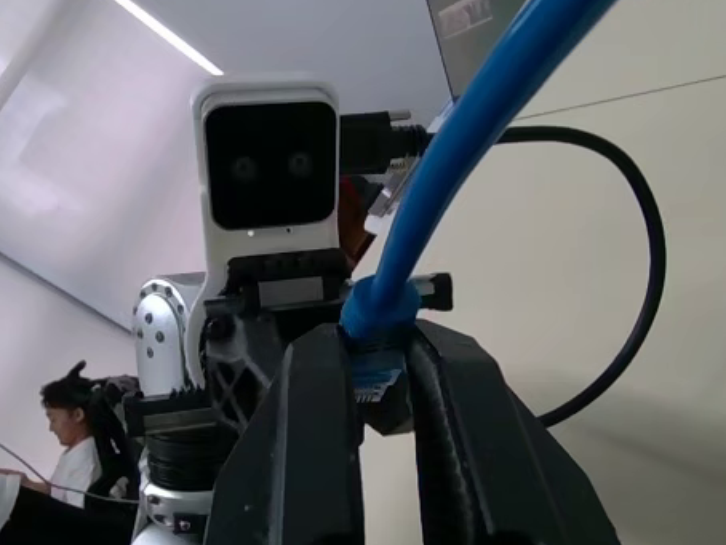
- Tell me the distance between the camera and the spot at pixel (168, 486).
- 0.303m.
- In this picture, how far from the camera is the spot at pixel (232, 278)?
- 0.201m.
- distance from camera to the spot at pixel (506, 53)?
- 0.062m.
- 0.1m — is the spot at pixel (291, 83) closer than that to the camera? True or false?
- False.
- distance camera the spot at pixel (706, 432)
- 0.266m.
